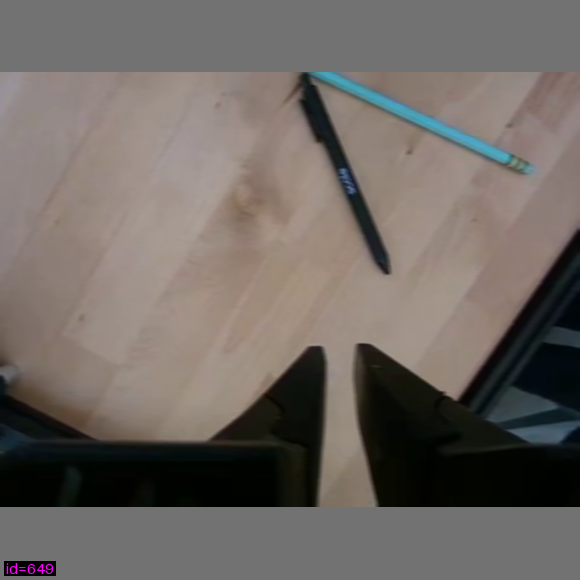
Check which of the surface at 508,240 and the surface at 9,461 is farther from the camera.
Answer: The surface at 508,240
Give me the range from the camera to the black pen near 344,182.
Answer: 26.9 cm
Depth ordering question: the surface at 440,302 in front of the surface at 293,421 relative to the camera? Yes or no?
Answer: No
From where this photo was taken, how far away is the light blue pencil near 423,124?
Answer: 27.0 cm
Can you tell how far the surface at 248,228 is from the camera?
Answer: 27.4 cm
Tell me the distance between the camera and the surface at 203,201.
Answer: 26.9 cm
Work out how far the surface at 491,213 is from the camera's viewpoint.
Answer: 28.8 cm
